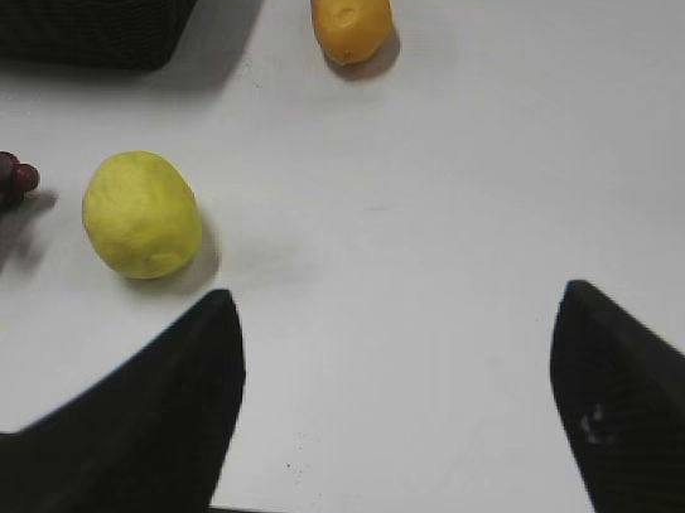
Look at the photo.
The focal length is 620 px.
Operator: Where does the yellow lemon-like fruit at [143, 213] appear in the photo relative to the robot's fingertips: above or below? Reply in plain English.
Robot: In the photo, the yellow lemon-like fruit at [143, 213] is above the robot's fingertips.
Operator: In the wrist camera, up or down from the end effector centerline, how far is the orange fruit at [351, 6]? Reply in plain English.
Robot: Moving 0.019 m up aligns it.
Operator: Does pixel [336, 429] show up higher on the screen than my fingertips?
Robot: No.
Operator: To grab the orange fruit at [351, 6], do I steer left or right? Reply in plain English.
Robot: Left, no doubt.
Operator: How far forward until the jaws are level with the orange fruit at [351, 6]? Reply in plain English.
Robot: Close to 0.379 m.
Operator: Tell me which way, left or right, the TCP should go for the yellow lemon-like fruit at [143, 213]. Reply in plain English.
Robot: Easy: left.
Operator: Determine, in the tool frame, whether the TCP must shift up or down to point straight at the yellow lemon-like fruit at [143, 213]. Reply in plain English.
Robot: It's down.
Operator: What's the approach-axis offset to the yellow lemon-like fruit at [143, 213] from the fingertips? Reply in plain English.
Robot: Approximately 0.206 m.
